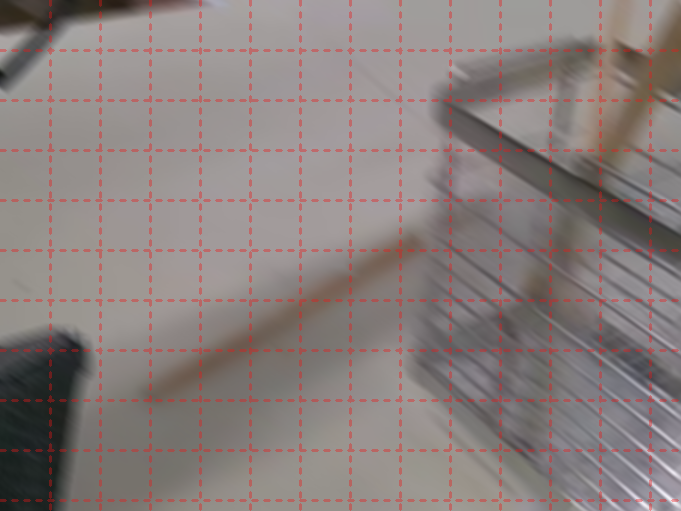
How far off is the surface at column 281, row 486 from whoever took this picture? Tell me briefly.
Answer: I'd say 34.0 cm.
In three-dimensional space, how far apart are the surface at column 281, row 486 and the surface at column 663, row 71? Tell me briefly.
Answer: It's about 19.9 cm.
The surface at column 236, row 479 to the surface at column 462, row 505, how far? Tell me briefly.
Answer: It comes to 8.4 cm.
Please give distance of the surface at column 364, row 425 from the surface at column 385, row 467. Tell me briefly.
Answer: It's about 2.3 cm.
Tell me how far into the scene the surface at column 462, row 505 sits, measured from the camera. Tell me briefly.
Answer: The surface at column 462, row 505 sits about 33.6 cm away.
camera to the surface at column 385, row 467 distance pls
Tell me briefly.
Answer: Close to 35.0 cm.
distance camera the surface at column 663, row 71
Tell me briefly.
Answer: Close to 22.5 cm.
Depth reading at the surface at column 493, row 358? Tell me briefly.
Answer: That's 35.1 cm.
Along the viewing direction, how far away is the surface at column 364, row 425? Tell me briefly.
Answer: It's 36.8 cm away.
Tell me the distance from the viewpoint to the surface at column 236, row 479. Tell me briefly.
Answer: I'd say 34.1 cm.
